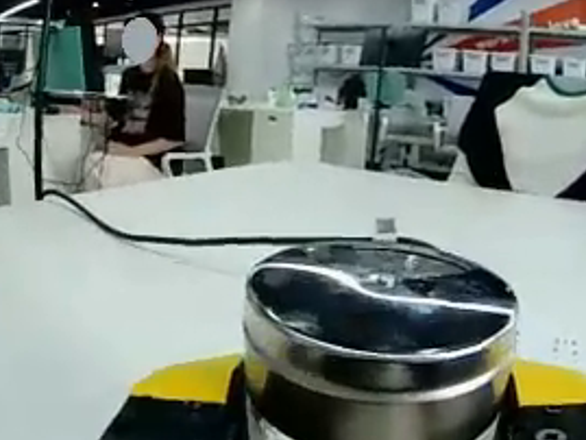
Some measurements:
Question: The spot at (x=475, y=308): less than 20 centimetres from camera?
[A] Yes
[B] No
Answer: [A] Yes

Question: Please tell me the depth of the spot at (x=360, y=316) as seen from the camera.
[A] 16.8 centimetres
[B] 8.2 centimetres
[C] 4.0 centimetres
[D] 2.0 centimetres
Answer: [B] 8.2 centimetres

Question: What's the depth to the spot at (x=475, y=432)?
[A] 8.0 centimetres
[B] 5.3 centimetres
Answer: [A] 8.0 centimetres

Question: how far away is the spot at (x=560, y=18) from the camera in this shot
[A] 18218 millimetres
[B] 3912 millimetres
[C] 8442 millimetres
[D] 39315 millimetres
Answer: [B] 3912 millimetres

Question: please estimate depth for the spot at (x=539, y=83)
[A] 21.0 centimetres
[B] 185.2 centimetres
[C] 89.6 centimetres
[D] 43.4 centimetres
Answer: [C] 89.6 centimetres

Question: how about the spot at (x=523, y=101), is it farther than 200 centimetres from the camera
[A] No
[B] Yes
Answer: [A] No

